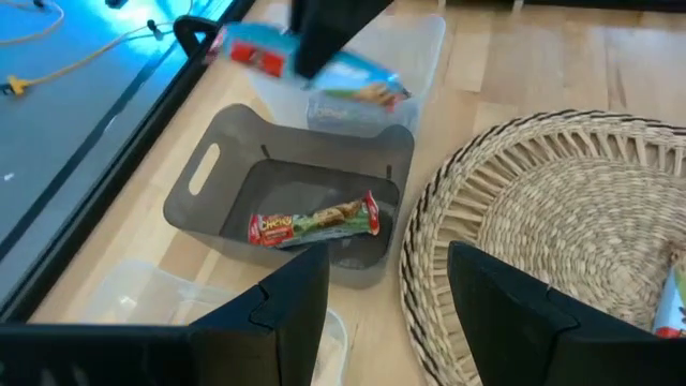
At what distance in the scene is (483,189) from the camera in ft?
1.155

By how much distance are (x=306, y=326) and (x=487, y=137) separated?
36.1 centimetres

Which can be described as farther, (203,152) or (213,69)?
(213,69)

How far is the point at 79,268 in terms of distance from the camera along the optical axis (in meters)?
0.360

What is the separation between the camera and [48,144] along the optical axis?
180.2cm

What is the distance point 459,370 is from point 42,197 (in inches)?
80.35

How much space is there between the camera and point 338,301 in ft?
1.033

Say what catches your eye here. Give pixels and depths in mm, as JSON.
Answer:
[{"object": "red-and-green bar", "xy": [316, 223], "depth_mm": 334}]

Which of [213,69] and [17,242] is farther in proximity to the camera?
[17,242]

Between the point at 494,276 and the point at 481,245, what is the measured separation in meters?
0.262

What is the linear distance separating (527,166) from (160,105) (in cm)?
45.4

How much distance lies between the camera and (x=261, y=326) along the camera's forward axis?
0.058 m

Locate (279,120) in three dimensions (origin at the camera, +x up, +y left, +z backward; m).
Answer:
(0.095, 0.083, -0.431)

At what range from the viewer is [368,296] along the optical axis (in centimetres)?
31.6

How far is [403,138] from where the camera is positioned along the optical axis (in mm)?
311

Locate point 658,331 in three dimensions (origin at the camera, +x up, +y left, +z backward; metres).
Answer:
(-0.104, -0.240, -0.264)

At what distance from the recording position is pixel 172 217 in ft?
0.944

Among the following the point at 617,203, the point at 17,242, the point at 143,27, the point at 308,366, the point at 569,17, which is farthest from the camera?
the point at 143,27
